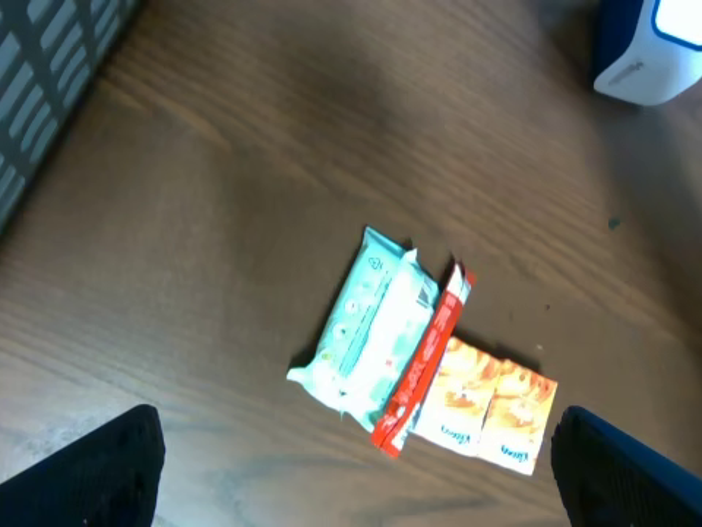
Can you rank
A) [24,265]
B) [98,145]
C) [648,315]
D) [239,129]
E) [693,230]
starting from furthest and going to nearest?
1. [693,230]
2. [648,315]
3. [239,129]
4. [98,145]
5. [24,265]

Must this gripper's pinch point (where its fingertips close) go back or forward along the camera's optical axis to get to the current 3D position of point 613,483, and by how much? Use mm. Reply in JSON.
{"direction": "back", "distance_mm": 21}

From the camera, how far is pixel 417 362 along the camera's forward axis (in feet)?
1.100

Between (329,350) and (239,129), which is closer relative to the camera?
(329,350)

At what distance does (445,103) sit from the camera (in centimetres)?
40.0

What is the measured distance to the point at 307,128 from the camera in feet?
1.182

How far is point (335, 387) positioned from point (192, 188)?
0.169m

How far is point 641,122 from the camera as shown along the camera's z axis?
1.534 ft

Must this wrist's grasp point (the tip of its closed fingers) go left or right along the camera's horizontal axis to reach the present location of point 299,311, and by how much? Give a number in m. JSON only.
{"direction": "left", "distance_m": 0.037}

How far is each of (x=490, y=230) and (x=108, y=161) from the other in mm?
294

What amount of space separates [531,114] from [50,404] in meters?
0.434

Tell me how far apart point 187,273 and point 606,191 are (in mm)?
379

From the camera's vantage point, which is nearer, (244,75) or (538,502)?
(244,75)

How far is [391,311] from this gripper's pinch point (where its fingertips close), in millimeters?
246

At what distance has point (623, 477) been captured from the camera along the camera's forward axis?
72 millimetres

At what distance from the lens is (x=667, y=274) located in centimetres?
45.7

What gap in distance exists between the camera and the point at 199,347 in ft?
1.050

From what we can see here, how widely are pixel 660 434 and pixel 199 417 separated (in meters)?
0.407

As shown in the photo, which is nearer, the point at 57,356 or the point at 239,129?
the point at 57,356

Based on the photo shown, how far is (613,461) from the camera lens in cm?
7.4

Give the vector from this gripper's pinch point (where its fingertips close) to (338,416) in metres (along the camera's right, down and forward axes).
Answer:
(-0.009, 0.077, 0.248)

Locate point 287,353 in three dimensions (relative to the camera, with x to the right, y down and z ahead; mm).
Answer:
(-45, 64, 337)

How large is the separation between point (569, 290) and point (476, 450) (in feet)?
0.555

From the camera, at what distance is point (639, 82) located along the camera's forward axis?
0.432 m

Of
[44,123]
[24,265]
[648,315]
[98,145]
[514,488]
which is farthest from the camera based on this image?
[648,315]

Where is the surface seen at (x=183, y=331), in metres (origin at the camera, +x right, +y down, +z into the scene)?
(-0.112, 0.045, 0.318)

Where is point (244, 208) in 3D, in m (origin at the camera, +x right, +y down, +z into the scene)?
(-0.076, -0.039, 0.339)
